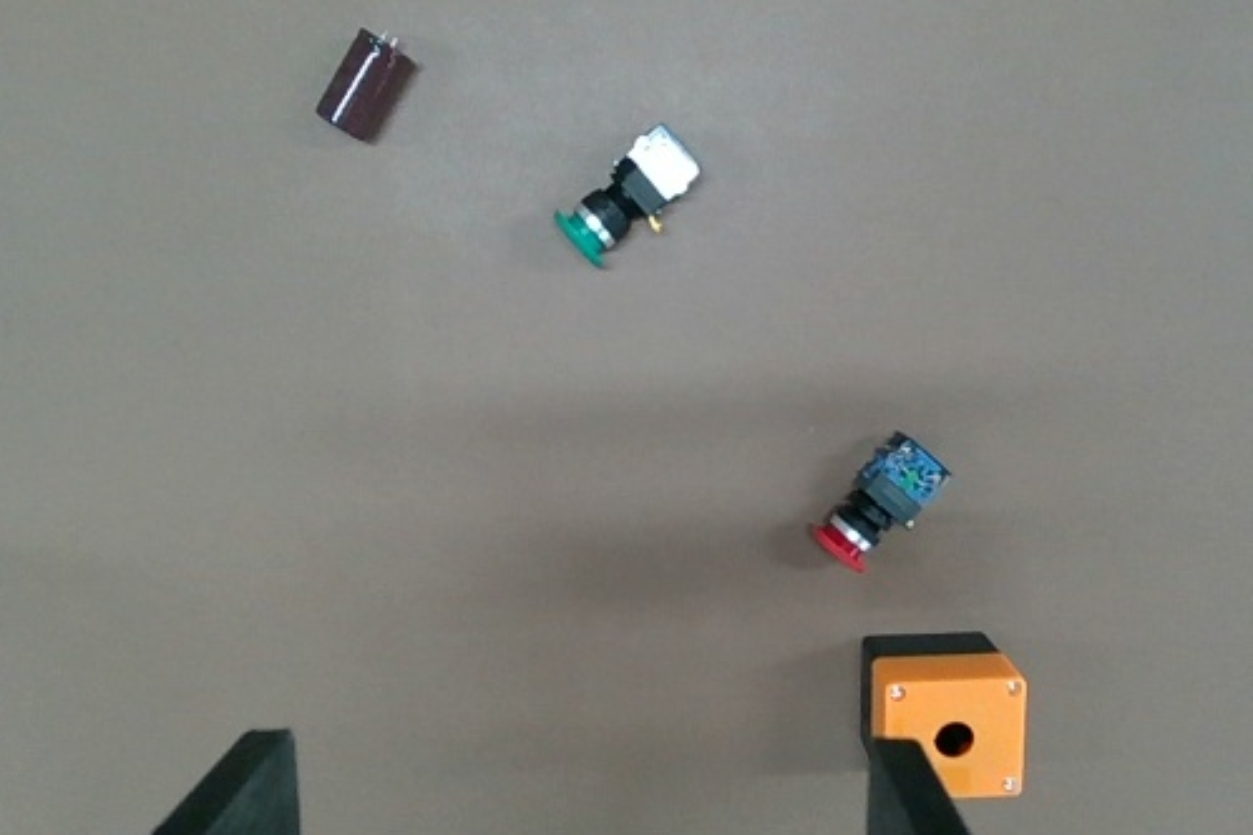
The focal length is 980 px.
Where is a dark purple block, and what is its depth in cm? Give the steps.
Position in the image: (366, 86)
Opposite edges: (341, 130), (393, 38)
Size in pixels = sqrt((393 - 341)^2 + (130 - 38)^2) = 106 px
True size: about 5.5 cm
Distance from the camera = focal length * true size / size in pixels = 980 * 5.5 / 106 = 50.8 cm
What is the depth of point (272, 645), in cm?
58.6
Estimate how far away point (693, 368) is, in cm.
55.6
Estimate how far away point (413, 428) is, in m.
0.56
